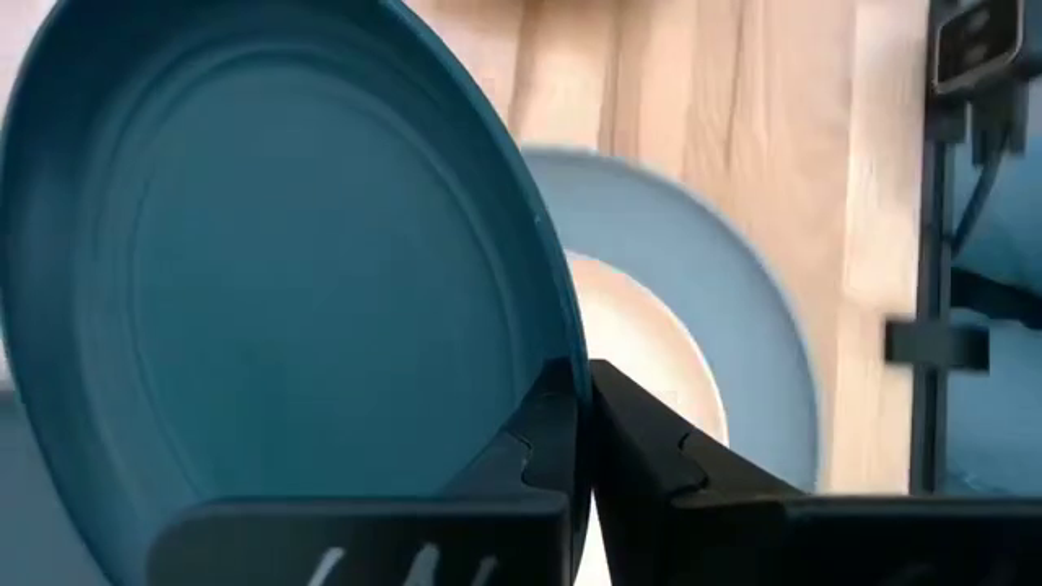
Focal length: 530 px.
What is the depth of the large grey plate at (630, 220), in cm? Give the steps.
Physical size ≈ 19.9 cm
Opposite edges: (578, 151), (818, 439)
Size in the image = √((818 - 578)² + (439 - 151)²) = 375 px
Distance from the camera = focal length × physical size / size in the image = 530 × 19.9 / 375 = 28.1 cm
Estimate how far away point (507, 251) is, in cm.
11.2
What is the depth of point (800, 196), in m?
0.294
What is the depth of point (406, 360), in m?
0.127
